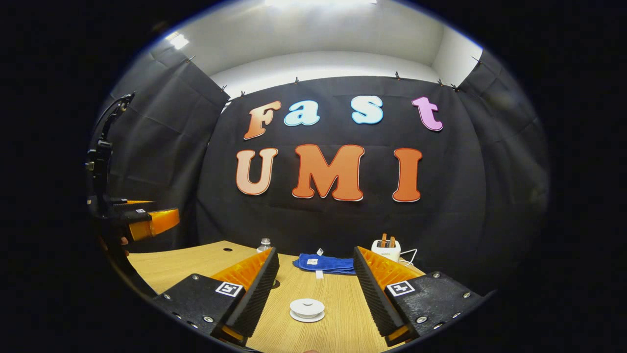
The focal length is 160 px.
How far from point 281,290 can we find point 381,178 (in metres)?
0.670

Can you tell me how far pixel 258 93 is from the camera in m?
1.018

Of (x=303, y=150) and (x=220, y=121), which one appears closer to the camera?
(x=303, y=150)

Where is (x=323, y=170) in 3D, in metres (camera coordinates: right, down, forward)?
(0.041, -0.055, 0.751)

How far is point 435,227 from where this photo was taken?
0.570 meters

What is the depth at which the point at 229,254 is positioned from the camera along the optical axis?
2.075 ft

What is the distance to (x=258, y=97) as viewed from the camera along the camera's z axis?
3.296 feet

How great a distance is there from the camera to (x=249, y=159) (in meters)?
0.867

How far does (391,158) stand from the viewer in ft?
2.239

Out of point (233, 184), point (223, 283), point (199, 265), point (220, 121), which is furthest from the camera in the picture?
point (220, 121)

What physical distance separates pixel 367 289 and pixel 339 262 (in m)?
0.637

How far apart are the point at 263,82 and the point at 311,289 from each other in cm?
161.5

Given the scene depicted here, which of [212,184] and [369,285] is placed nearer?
[369,285]

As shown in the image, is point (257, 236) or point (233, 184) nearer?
point (257, 236)

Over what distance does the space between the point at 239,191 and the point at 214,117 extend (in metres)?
0.767

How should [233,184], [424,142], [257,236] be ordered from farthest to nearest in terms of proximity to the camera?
[233,184], [257,236], [424,142]

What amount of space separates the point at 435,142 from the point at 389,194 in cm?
43.5

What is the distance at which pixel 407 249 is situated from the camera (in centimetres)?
61.0

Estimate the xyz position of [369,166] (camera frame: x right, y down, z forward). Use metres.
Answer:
(0.254, -0.074, 0.701)

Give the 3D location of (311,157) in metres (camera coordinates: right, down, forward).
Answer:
(-0.017, -0.132, 0.776)

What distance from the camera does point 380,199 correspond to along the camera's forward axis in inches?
26.44

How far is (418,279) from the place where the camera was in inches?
2.38

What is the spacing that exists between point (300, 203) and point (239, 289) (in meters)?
0.701
